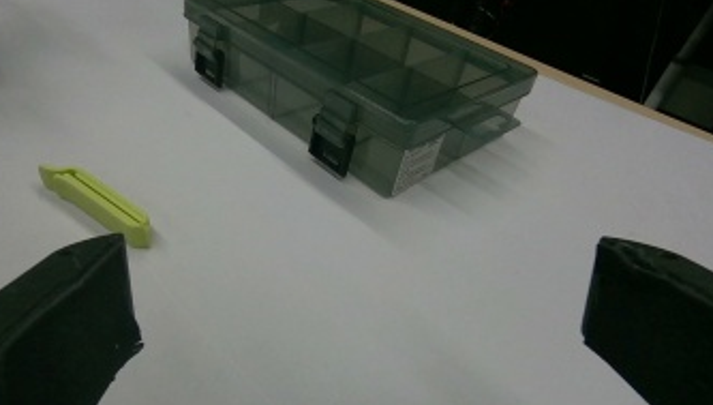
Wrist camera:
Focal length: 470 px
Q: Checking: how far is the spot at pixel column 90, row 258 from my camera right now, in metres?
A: 0.071
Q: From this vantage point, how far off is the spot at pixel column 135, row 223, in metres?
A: 0.182
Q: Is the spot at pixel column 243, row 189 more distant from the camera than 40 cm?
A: No
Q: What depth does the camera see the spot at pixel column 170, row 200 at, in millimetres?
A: 216
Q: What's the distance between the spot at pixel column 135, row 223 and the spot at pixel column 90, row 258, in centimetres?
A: 12.0
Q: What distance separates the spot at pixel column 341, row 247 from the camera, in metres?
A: 0.213
